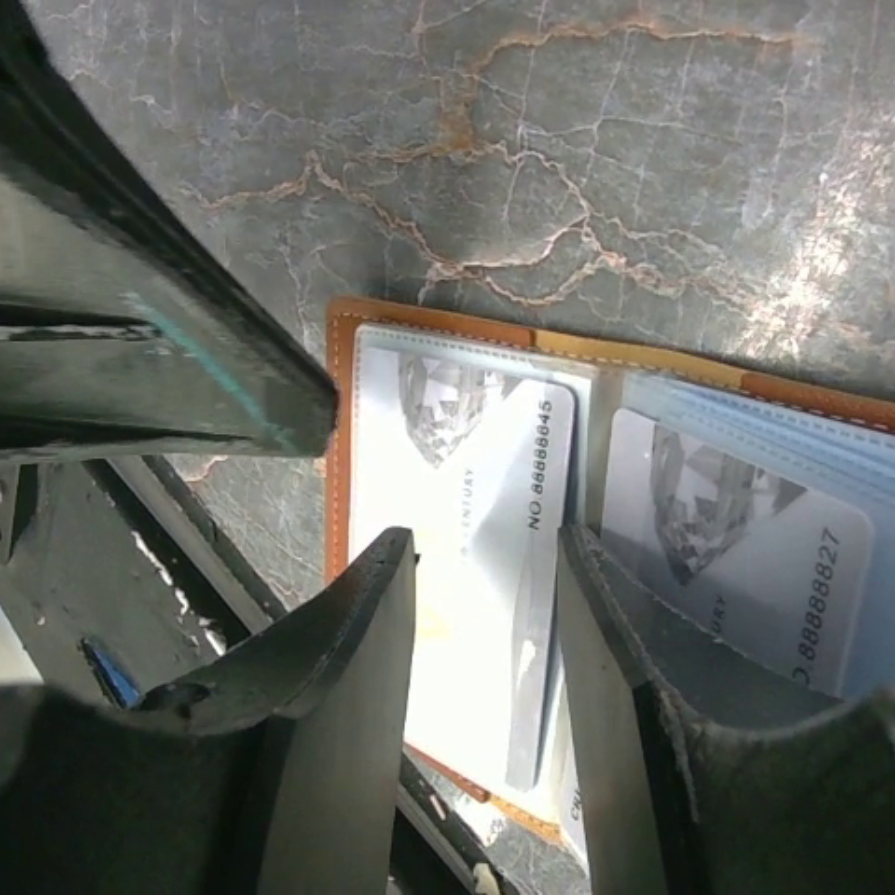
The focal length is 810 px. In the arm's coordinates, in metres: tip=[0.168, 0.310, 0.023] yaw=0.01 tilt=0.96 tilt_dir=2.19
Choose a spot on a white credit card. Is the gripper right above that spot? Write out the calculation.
White credit card: at (743, 545)
Where the gripper would land: (514, 534)
Gap right in the image ~ 0.045 m
Gap up in the image ~ 0.006 m
Image right, in the arm's axes = (cos(yaw), sin(yaw)) = (cos(0.01), sin(0.01)) = (1.000, 0.010)
Image up, in the arm's axes = (-sin(yaw), cos(yaw)) = (-0.010, 1.000)
Move = gap right * image right + gap up * image up = 0.045 * (1.000, 0.010) + 0.006 * (-0.010, 1.000) = (0.045, 0.006) m
Goal = tip + move = (0.168, 0.310) + (0.045, 0.006) = (0.213, 0.316) m
Distance to move = sqrt(0.045**2 + 0.006**2) = 0.045 m
Lined up (within 0.02 m)? 0.045 >= 0.02, so no
